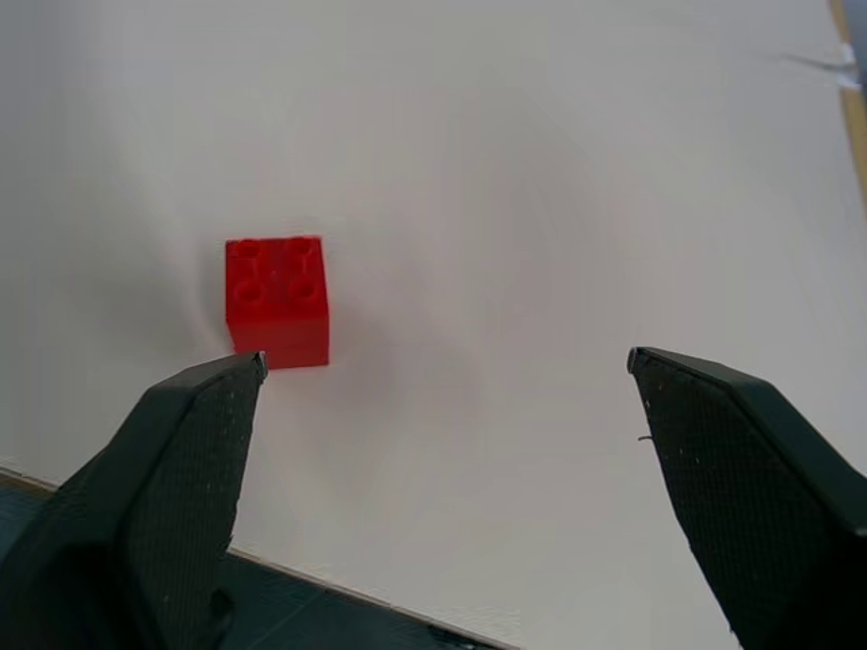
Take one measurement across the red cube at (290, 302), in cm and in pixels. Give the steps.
Physical span: about 2.8 cm
Endpoints: (226, 305), (328, 301)
Span in the image = sqrt((328 - 226)^2 + (305 - 301)^2) = 102 px
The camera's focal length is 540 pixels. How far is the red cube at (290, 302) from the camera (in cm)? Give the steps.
Depth = focal length * physical span / span in the image = 540 * 2.8 / 102 = 14.8 cm
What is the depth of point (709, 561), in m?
0.077
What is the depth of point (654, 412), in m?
0.095
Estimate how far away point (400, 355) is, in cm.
19.3
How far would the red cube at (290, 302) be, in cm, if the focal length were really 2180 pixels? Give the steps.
Depth = focal length * physical span / span in the image = 2180 * 2.8 / 102 = 59.8 cm
